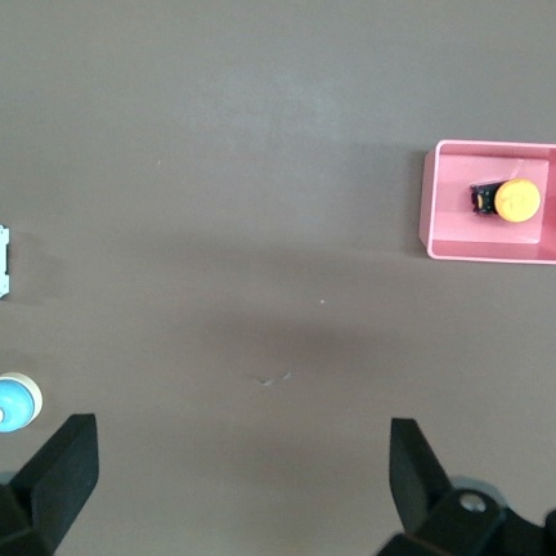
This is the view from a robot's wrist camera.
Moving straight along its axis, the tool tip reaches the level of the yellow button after 28 cm.
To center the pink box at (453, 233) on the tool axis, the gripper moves 20 cm to the right and 3 cm up.
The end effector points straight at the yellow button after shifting 22 cm to the right and 7 cm up.
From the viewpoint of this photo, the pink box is 53 cm away.
